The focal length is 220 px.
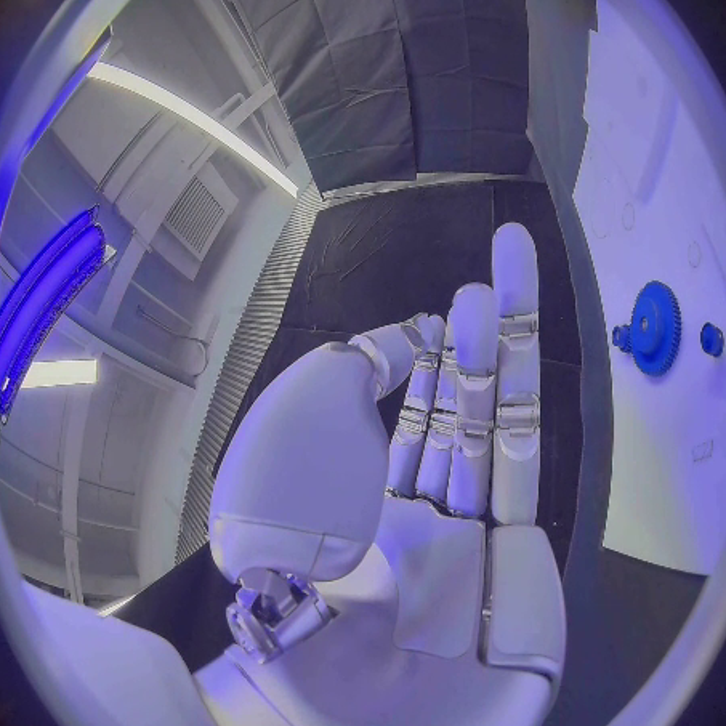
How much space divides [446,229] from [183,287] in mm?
2121

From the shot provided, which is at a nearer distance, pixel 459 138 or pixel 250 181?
pixel 459 138

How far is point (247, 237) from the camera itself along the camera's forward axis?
1838 millimetres

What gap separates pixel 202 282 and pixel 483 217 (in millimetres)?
2253

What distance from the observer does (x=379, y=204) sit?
1135 millimetres

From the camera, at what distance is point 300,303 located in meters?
1.15

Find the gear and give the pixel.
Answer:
(654, 326)

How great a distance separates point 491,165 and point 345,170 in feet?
2.80

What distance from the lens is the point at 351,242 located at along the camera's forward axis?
1114 mm

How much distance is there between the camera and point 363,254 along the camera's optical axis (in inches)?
41.37

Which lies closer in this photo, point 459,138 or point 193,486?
point 459,138

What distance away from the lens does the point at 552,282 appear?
0.64 metres

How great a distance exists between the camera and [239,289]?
1601 mm

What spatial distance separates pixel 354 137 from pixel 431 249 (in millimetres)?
697

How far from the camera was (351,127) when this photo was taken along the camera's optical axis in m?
0.92

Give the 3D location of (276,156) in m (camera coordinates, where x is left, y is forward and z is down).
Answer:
(1.062, 2.081, -2.010)

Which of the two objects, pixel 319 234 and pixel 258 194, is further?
pixel 258 194

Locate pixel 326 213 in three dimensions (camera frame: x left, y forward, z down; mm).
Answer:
(254, 1341, -812)
